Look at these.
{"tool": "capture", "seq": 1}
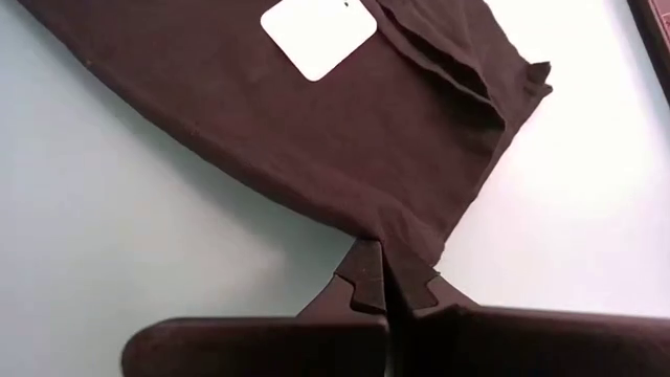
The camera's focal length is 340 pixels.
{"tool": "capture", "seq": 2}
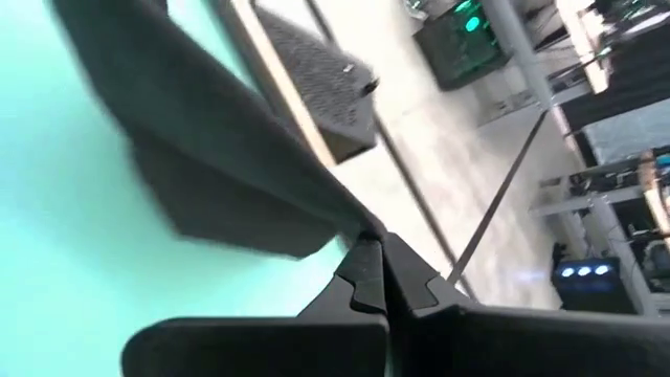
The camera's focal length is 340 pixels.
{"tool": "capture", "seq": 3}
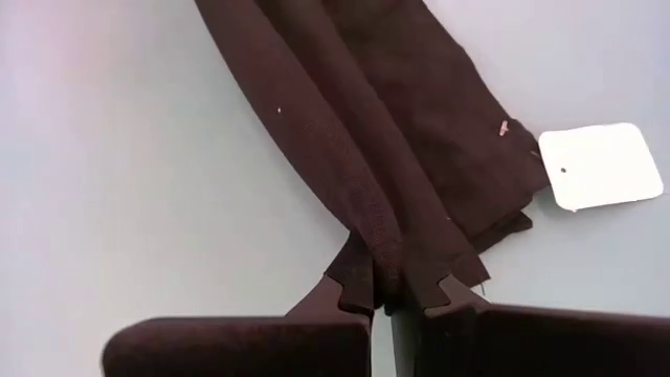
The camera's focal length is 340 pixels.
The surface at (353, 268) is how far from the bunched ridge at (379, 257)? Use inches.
0.5 inches.
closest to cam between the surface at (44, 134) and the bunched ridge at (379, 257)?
The bunched ridge at (379, 257).
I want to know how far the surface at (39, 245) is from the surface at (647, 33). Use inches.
12.6 inches.
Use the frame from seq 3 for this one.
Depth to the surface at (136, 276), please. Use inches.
6.7 inches.
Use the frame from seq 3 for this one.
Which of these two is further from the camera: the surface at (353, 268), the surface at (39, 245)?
The surface at (39, 245).
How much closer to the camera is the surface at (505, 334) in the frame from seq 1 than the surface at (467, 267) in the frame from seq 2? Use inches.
79.3 inches.
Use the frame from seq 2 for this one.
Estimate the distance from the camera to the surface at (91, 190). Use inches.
8.2 inches.
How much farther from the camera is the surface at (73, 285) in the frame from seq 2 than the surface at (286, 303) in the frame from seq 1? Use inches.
2.9 inches.
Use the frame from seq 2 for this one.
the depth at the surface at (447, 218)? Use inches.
81.2 inches.
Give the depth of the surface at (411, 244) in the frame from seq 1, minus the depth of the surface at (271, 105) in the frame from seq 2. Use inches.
-7.7 inches.
